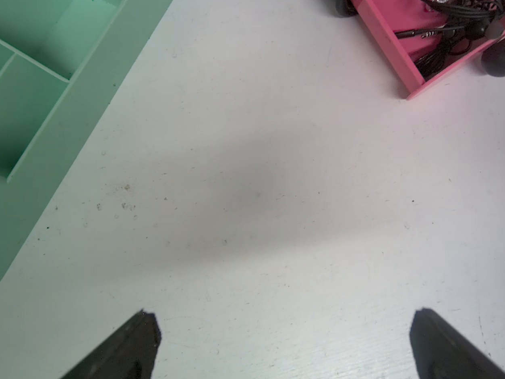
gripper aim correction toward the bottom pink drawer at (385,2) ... right 0.097 m, up 0.105 m
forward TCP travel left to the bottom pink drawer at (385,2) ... 0.238 m
